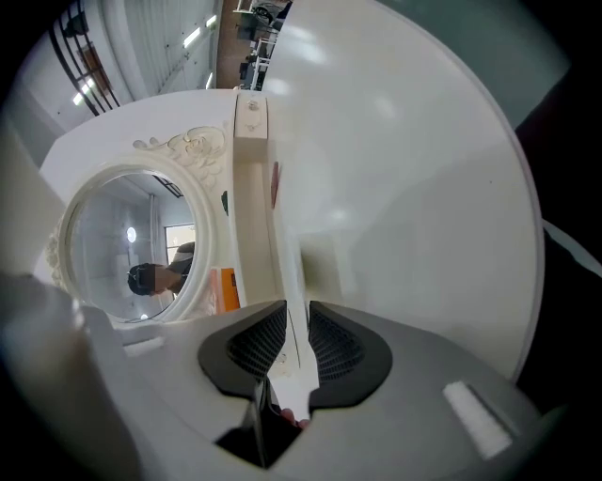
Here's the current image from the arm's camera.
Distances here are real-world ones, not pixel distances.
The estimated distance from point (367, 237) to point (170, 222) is 5898 mm.
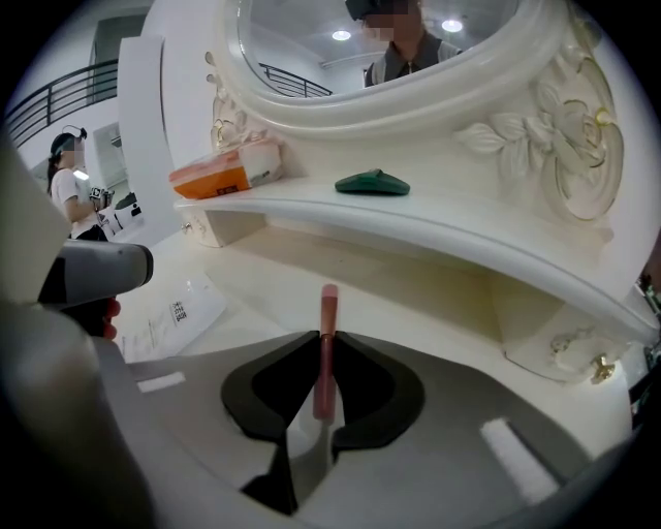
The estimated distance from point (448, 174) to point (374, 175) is 97 mm.
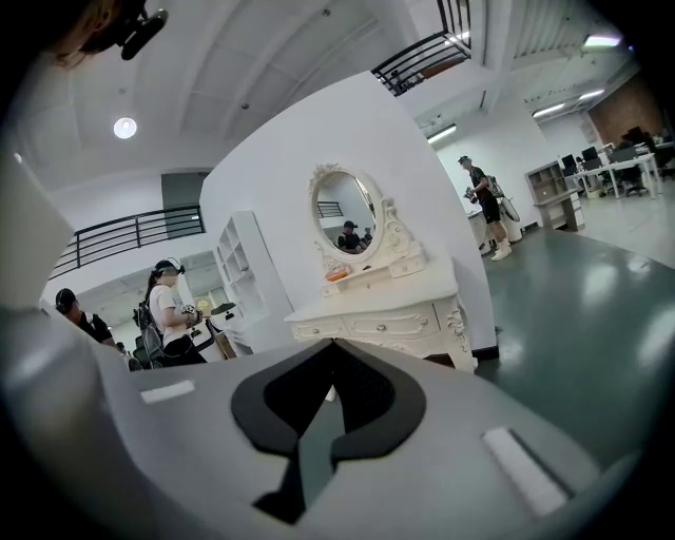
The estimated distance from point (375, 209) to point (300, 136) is 896 mm.
